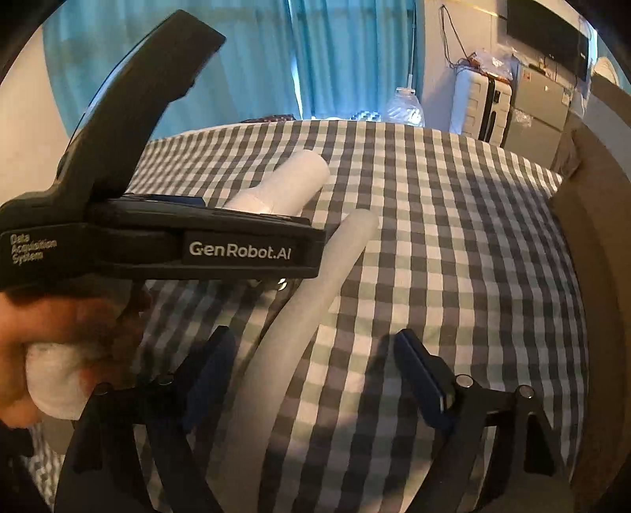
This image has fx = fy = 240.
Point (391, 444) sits 7.7 centimeters from the camera.
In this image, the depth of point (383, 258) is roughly 13.3 centimeters.
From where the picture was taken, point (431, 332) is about 10.5 centimeters away.
